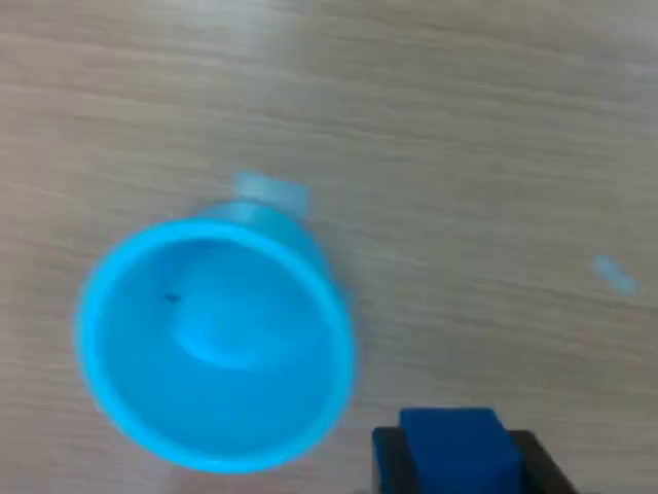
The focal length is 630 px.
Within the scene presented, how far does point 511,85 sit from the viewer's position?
269 millimetres

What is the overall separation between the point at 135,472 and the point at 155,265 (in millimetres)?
130

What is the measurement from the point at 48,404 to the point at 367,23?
0.794 feet

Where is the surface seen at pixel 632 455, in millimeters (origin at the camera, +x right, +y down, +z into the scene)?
(152, 103, 317)

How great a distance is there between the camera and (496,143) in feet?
0.906

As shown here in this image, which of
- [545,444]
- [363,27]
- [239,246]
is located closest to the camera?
[363,27]

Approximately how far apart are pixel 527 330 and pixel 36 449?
0.257 m

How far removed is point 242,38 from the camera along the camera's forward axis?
0.268m

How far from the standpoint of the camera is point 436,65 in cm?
26.8

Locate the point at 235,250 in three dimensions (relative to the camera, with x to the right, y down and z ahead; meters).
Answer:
(-0.042, 0.001, 0.287)

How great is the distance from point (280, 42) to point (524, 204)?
12.9 centimetres

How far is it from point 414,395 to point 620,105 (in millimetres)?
162

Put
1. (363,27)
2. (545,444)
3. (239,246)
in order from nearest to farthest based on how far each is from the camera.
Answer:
(363,27), (239,246), (545,444)

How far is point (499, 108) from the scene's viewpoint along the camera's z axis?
272mm

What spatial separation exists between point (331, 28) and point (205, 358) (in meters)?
0.160

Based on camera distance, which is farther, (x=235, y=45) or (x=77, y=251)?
(x=77, y=251)

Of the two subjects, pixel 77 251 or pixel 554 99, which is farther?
pixel 77 251

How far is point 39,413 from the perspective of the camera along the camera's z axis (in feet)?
1.064

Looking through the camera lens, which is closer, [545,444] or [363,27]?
[363,27]

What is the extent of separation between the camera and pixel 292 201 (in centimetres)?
28.7

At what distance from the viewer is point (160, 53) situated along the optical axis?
0.890ft

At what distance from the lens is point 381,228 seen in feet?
0.948

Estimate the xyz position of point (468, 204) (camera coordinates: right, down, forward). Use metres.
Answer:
(0.063, -0.020, 0.284)
